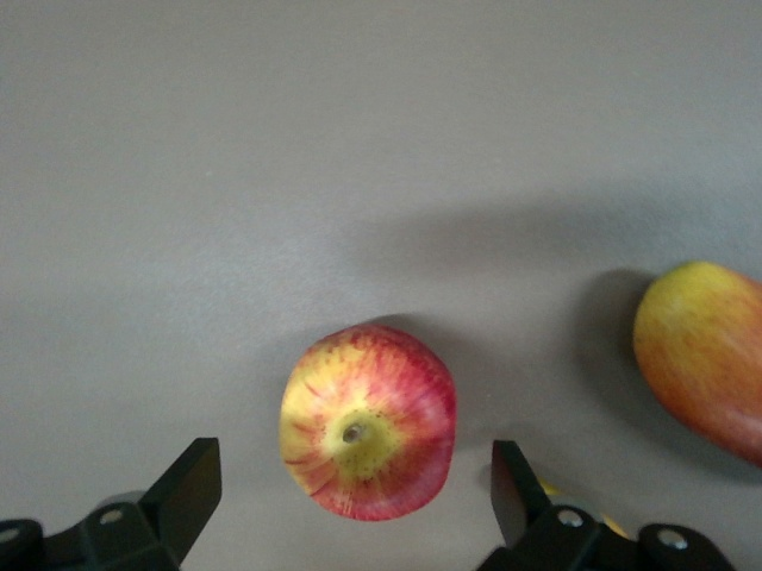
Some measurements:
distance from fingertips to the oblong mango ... 5 inches.
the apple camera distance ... 6 inches.
